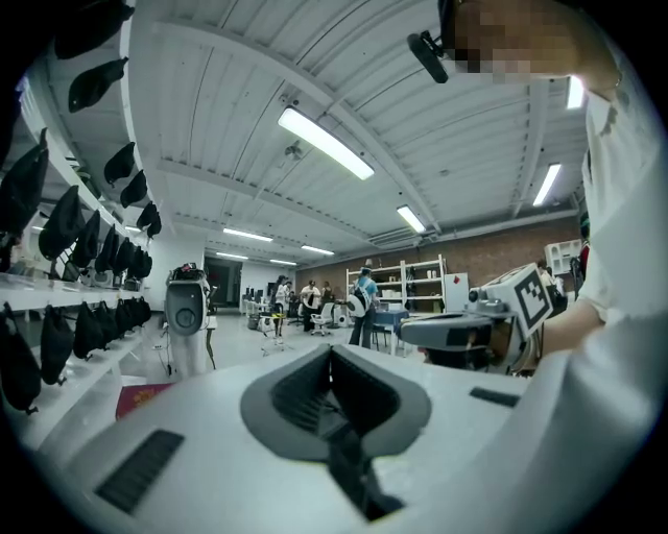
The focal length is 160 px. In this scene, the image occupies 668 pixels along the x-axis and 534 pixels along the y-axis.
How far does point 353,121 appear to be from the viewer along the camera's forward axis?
1.179 m

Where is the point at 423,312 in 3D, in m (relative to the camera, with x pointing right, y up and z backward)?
(2.307, -1.181, -3.615)

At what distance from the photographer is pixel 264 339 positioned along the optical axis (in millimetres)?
3310

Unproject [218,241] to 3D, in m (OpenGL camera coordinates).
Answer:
(-3.926, 0.860, -4.667)

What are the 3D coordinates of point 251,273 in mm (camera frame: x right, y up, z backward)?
(-2822, -255, -5040)

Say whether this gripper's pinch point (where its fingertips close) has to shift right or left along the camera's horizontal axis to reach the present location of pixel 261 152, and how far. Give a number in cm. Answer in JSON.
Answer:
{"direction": "left", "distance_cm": 97.0}

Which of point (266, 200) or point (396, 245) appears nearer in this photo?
point (266, 200)

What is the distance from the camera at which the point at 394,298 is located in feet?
13.491

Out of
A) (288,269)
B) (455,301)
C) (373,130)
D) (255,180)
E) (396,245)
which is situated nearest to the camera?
(373,130)

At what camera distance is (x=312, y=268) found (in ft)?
18.632

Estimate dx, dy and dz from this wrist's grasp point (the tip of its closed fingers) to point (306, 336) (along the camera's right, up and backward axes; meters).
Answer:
(-0.686, -1.729, -3.650)

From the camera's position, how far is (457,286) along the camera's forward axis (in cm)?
298.7

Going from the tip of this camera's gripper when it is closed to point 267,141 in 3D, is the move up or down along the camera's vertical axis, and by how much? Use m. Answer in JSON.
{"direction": "up", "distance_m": 1.617}

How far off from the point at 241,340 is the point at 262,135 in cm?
383.0

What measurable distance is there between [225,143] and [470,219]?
5.207 m

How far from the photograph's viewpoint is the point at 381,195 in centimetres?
273.4

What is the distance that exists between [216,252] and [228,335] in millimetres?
3004

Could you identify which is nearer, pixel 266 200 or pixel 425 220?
pixel 266 200

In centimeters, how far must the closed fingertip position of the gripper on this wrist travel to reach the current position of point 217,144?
260.7

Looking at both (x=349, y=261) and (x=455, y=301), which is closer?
(x=455, y=301)

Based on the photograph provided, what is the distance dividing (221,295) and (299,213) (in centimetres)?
467.3

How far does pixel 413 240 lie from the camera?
3950mm

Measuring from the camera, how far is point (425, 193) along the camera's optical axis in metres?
2.518

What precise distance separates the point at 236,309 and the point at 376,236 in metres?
5.665

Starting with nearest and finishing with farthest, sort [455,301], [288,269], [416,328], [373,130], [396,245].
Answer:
[416,328] → [373,130] → [455,301] → [396,245] → [288,269]

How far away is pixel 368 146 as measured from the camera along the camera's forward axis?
1.470 m

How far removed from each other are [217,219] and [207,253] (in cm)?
220.2
